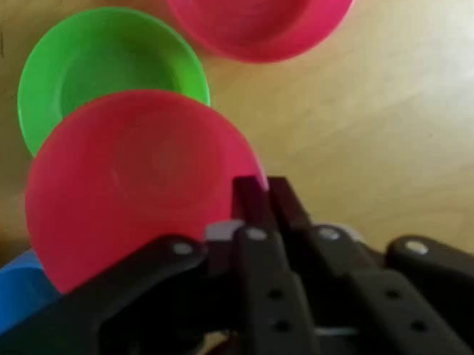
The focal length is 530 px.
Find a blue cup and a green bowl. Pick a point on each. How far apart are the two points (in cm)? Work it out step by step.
Blue cup: at (16, 291), depth: about 33.5 cm
Green bowl: at (109, 51), depth: about 36.1 cm
Offset in the image plane: about 16.8 cm
Depth offset = 36.1 - 33.5 = 2.6 cm
Total distance = sqrt(offset in the image plane^2 + depth offset^2) = sqrt(16.8^2 + 2.6^2) = 17.0 cm
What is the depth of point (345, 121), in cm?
37.0
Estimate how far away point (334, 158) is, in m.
0.38
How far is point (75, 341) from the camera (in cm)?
9.1
